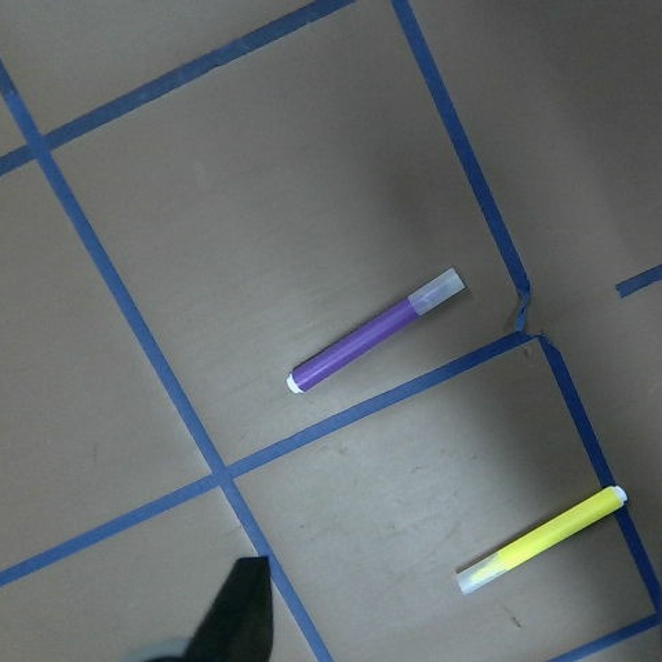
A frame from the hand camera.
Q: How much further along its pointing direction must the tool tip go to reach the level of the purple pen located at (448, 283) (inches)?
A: Still 10.3 inches.
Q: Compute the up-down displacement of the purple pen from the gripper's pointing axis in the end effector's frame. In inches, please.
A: Just 2.5 inches up.
